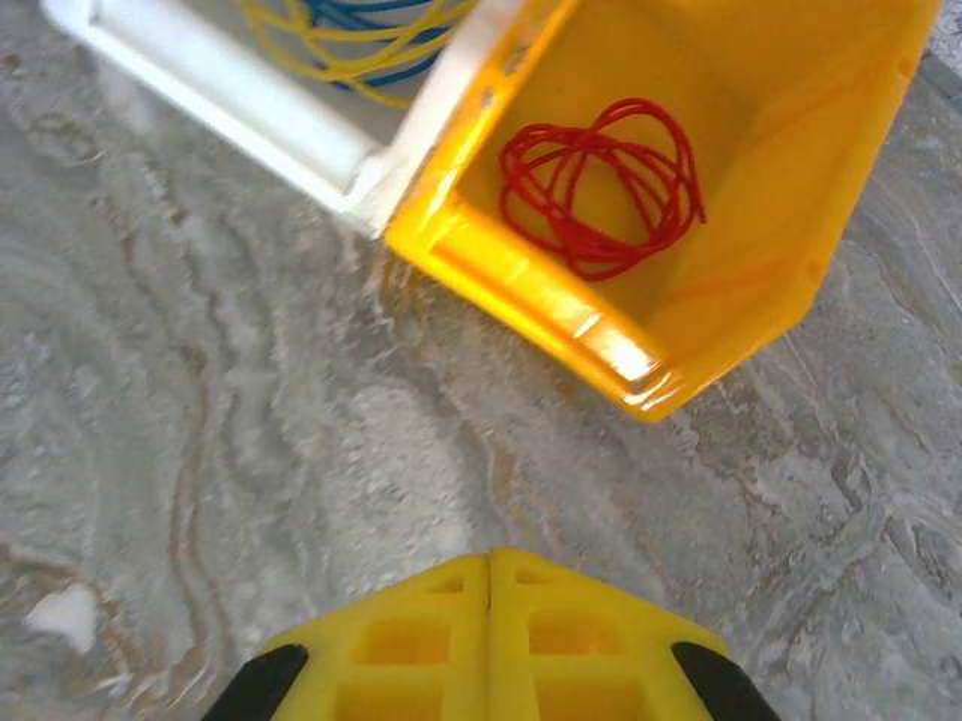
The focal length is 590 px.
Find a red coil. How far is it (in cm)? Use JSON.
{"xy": [663, 188], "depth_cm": 25.1}
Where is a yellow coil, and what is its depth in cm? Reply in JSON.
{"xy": [332, 68], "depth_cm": 19.9}
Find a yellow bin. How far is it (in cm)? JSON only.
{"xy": [783, 90], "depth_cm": 26.1}
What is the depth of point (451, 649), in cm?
6.5
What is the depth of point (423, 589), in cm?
7.8
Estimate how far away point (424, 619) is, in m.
0.071
